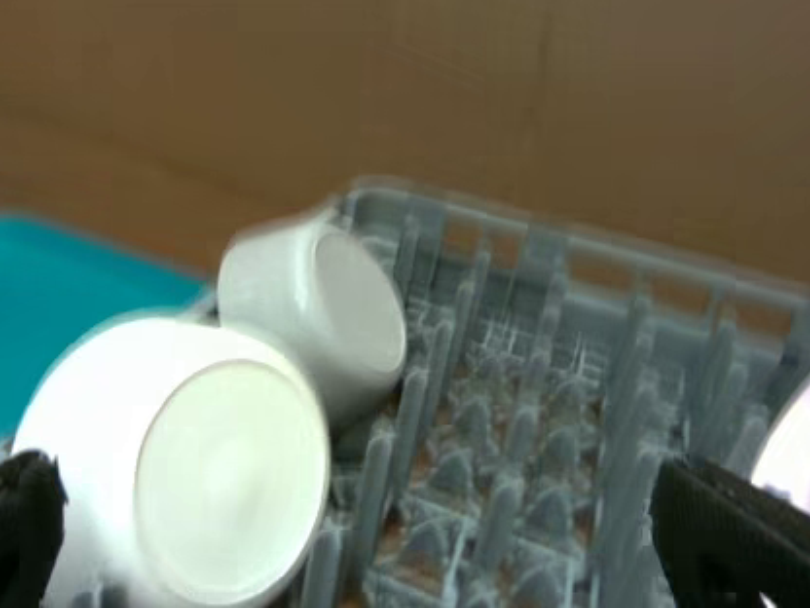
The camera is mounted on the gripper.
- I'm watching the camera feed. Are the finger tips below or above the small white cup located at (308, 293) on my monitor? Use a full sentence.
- The finger tips appear below the small white cup located at (308, 293) in the image.
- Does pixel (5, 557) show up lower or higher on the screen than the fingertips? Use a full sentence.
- In the 2D image, pixel (5, 557) appears lower than the fingertips.
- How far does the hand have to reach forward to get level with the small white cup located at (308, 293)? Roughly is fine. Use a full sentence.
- Only counting the approach direction, the small white cup located at (308, 293) is forward of the fingertip plane by 19cm.
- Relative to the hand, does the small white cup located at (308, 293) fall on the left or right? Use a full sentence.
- Relative to my fingers, the small white cup located at (308, 293) is on my left.
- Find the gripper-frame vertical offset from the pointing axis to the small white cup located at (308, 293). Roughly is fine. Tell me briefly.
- It's 7cm down in the gripper's frame.
